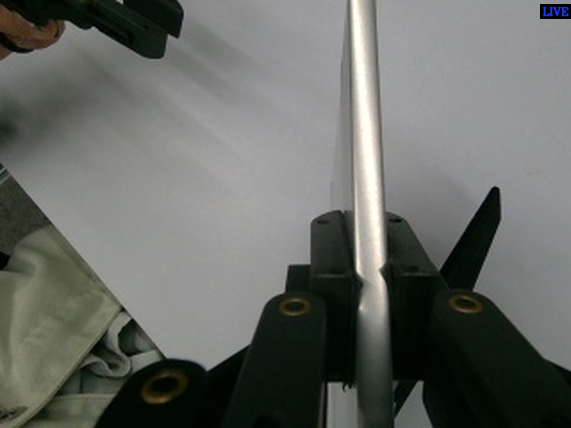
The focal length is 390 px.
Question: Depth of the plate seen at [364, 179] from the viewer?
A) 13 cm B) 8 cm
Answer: B

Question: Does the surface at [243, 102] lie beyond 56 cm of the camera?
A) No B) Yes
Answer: A

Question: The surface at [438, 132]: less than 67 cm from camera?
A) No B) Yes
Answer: B

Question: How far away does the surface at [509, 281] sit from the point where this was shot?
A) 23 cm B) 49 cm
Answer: A

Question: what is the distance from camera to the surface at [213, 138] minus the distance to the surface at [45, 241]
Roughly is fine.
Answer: -7 cm.

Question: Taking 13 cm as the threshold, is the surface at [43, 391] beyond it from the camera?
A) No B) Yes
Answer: B

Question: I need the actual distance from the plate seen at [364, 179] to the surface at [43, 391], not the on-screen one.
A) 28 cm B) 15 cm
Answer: A

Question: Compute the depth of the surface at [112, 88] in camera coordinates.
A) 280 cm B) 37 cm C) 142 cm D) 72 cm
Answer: B

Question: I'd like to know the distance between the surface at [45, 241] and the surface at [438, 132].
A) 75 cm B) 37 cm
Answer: B

